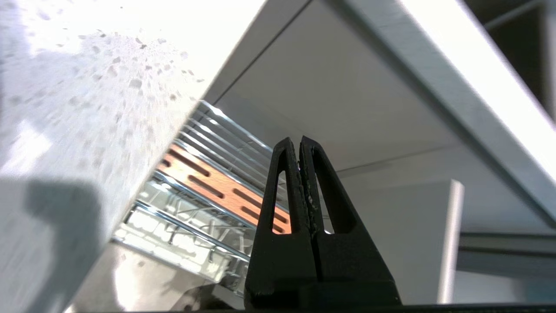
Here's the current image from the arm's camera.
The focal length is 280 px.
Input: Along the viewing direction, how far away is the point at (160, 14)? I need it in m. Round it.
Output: 0.16 meters.
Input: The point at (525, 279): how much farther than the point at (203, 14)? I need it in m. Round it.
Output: 0.42 meters.
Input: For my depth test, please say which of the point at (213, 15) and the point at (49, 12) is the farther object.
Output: The point at (213, 15).
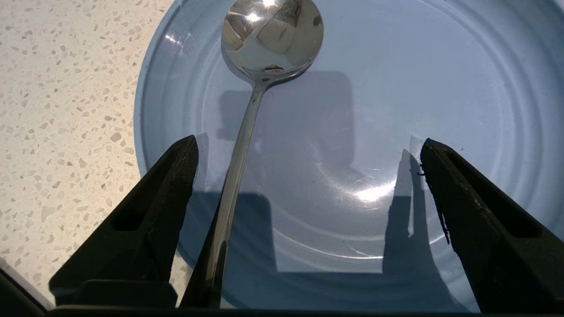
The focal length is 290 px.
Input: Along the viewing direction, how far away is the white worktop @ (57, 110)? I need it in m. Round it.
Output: 0.15 meters.
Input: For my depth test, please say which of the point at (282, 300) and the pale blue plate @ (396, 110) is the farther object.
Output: The pale blue plate @ (396, 110).
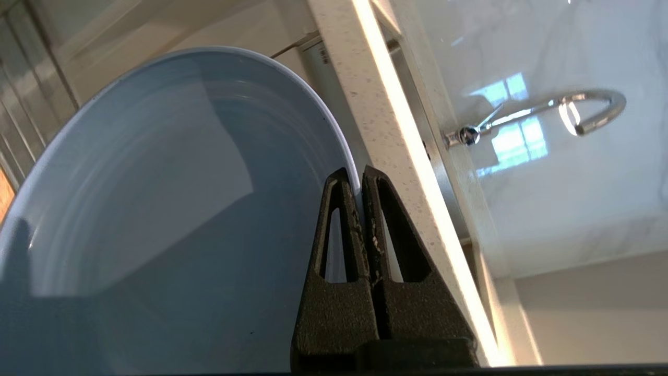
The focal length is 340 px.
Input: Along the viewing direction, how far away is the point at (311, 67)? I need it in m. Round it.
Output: 0.33 meters.
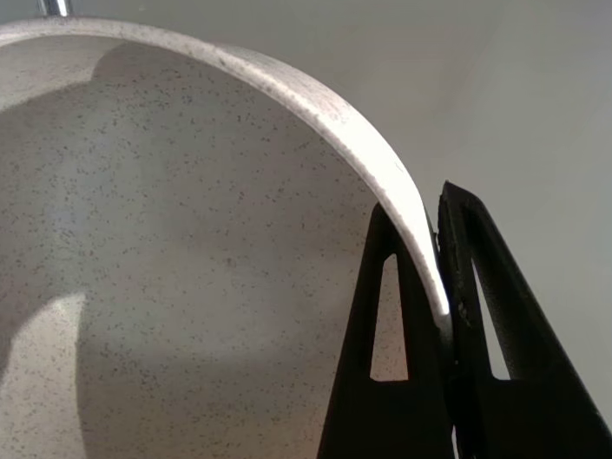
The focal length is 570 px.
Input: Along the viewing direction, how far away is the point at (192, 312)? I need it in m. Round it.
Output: 0.19 meters.
